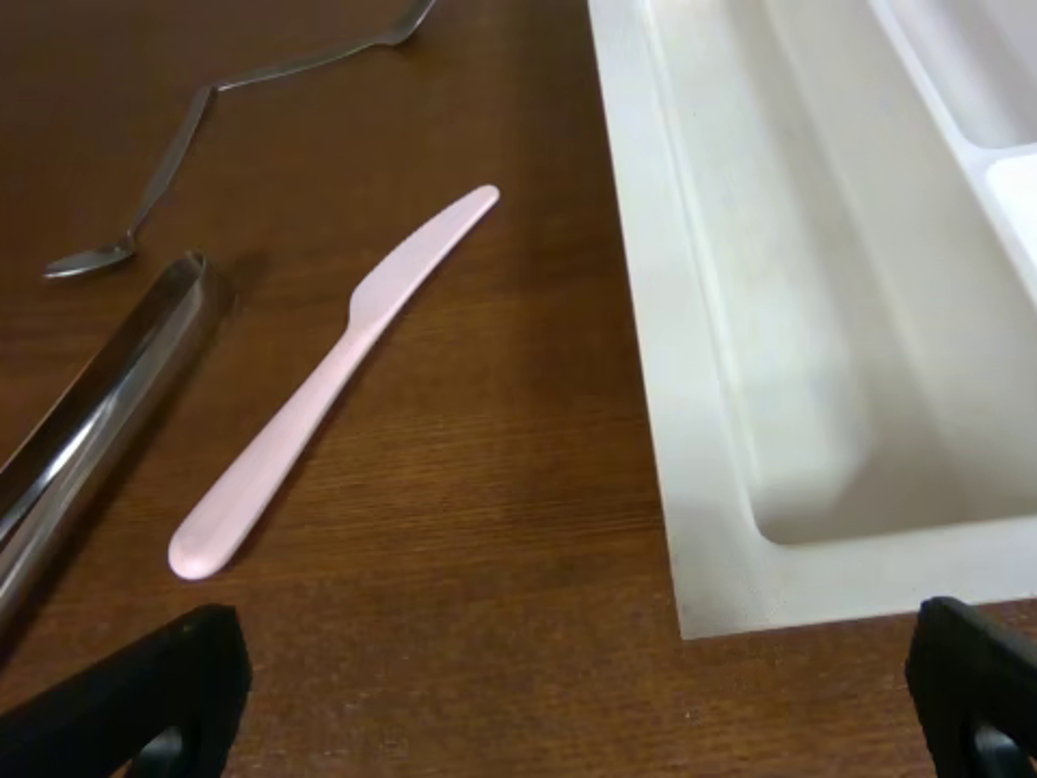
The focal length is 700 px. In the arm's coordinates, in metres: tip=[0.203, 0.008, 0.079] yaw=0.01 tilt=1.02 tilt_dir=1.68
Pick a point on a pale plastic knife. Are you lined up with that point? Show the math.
Pale plastic knife: pixel (223, 517)
Spot straight below the gripper: (639, 725)
Error right in the picture ≈ -0.127 m
Error up in the picture ≈ 0.059 m
Picture right, in the arm's axes = (cos(yaw), sin(yaw)) = (cos(0.01), sin(0.01)) = (1.000, 0.010)
Picture up, in the arm's axes = (-sin(yaw), cos(yaw)) = (-0.010, 1.000)
Move = error right * picture right + error up * picture up = -0.127 * (1.000, 0.010) + 0.059 * (-0.010, 1.000) = (-0.128, 0.058) m
Target = tip + move = (0.203, 0.008) + (-0.128, 0.058) = (0.075, 0.066) m
Distance to move = sqrt((-0.128)^2 + 0.058^2) = 0.141 m
Lined up (within 0.02 m)? 0.141 >= 0.02, so no
